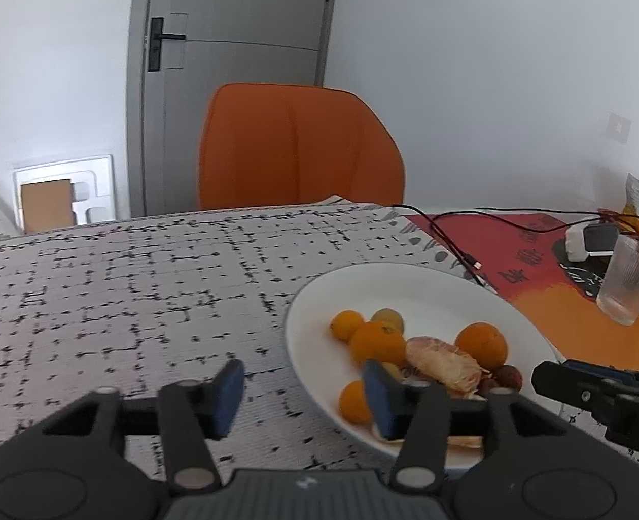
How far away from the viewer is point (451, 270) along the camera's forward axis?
406 millimetres

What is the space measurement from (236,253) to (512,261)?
377 millimetres

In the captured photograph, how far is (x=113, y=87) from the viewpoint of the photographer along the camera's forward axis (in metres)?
1.26

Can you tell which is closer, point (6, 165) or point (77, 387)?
point (77, 387)

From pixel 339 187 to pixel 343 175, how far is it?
0.096 feet

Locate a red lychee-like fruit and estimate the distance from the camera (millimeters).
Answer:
[508,378], 233 millimeters

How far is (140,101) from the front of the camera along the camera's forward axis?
134.0 centimetres

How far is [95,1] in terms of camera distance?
103.3 centimetres

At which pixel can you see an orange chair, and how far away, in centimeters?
(299, 152), 78.9 centimeters

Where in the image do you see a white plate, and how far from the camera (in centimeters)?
(436, 289), 32.3 centimeters

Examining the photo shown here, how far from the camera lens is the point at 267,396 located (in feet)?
0.76

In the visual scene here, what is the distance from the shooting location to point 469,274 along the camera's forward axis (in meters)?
0.39

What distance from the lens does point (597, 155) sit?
0.64m

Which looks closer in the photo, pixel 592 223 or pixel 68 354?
pixel 68 354

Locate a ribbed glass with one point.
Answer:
(629, 284)

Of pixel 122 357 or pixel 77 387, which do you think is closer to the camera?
pixel 77 387

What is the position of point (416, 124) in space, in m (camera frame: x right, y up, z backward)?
(0.325, 0.452, -1.175)

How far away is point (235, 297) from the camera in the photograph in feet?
1.02

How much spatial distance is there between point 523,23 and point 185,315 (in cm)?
101.1

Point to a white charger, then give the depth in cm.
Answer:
[583,244], 51.4 cm

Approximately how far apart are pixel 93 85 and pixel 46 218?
0.59 m

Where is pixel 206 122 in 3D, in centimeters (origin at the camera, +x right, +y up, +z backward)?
(-20.0, 25.0, -62.7)
